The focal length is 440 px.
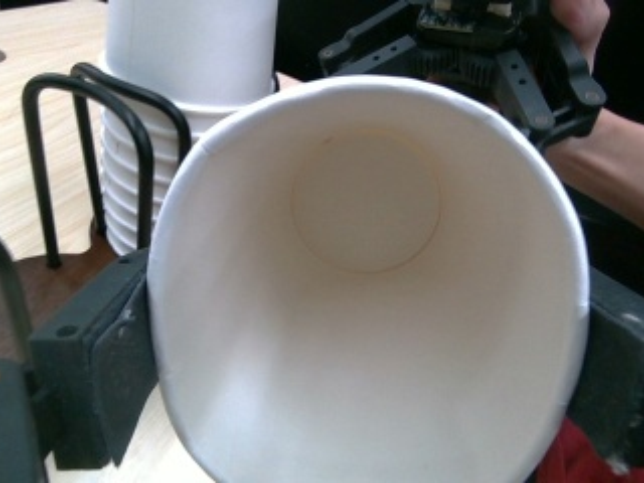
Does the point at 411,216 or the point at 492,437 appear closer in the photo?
the point at 492,437

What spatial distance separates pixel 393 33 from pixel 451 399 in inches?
7.93

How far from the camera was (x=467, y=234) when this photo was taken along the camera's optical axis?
4.45 inches

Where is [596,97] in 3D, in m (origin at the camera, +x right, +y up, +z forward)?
(0.114, 0.060, 0.187)

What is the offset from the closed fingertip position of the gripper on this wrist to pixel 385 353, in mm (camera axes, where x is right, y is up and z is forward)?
(14, -23, 7)

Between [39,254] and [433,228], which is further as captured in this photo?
[39,254]

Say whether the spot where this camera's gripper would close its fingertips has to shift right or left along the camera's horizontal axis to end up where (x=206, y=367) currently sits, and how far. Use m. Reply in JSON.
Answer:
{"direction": "left", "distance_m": 0.028}

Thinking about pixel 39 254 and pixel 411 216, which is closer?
pixel 411 216

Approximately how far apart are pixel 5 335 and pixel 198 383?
0.596ft

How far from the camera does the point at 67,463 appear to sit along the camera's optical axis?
0.219ft

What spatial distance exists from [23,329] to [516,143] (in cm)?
15.5

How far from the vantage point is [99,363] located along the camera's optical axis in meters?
0.06

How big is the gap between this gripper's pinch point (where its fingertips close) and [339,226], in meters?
0.04

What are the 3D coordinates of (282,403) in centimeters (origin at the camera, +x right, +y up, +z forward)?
(-0.9, -3.7, 10.0)

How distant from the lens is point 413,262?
5.99 inches

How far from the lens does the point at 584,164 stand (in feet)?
1.04

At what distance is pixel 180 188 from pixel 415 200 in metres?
0.09

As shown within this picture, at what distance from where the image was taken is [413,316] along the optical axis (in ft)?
0.42

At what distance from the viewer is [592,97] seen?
0.615ft

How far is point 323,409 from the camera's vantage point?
10.3cm

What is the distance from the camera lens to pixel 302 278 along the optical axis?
0.476ft

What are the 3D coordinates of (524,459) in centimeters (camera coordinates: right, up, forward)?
(3.5, -3.8, 7.8)

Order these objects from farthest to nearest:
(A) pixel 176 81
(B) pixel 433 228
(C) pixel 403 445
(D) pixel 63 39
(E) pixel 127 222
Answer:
1. (D) pixel 63 39
2. (E) pixel 127 222
3. (A) pixel 176 81
4. (B) pixel 433 228
5. (C) pixel 403 445

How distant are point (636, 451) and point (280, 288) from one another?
0.09 m

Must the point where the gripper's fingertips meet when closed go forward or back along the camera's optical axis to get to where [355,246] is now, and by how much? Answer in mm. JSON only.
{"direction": "forward", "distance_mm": 44}

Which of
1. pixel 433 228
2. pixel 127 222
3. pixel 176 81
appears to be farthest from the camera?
pixel 127 222

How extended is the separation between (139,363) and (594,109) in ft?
0.65
